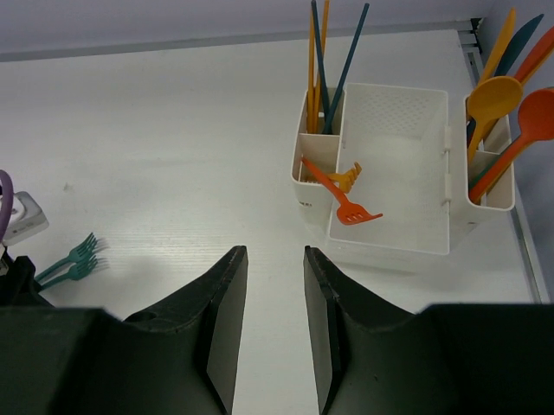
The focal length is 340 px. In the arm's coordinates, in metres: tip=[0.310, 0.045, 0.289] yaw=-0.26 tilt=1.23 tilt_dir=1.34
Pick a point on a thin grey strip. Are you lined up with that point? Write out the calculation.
Thin grey strip: pixel (528, 260)
Going straight down, the gripper lands at: (294, 309)
Offset right in the picture ~ 0.296 m
Offset up in the picture ~ 0.058 m
Picture right, in the arm's axes = (cos(yaw), sin(yaw)) = (cos(-0.26), sin(-0.26)) = (0.966, -0.257)
Picture up, in the arm's axes = (-sin(yaw), cos(yaw)) = (0.257, 0.966)
Move = offset right * picture right + offset up * picture up = 0.296 * (0.966, -0.257) + 0.058 * (0.257, 0.966) = (0.301, -0.020) m
Goal = tip + move = (0.310, 0.045) + (0.301, -0.020) = (0.611, 0.025) m
Length of the move = sqrt(0.301**2 + (-0.020)**2) = 0.302 m
Lined up (within 0.02 m)? 0.302 >= 0.02, so no
